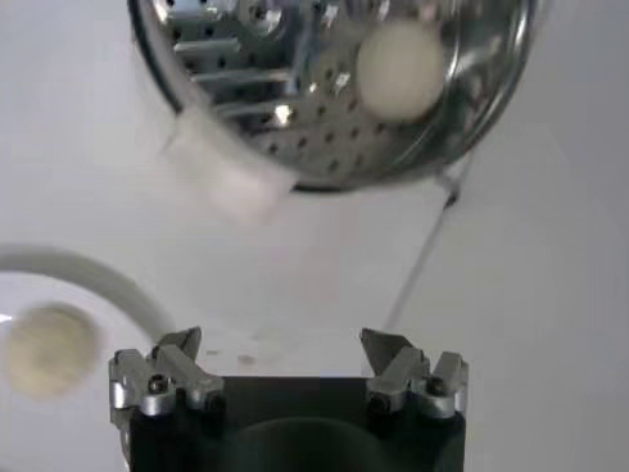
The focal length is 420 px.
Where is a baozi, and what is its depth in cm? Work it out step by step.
Location: (399, 66)
Edge pixels: (356, 71), (442, 71)
Apparent span = 442 - 356 = 86 px
True span ≈ 6.5 cm
Distance from the camera = focal length · true span / apparent span = 420 · 6.5 / 86 = 31.7 cm
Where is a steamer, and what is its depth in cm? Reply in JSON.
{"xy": [234, 51], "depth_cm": 31.6}
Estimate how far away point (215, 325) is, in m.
0.473
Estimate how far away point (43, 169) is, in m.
0.409
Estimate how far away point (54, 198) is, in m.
0.414
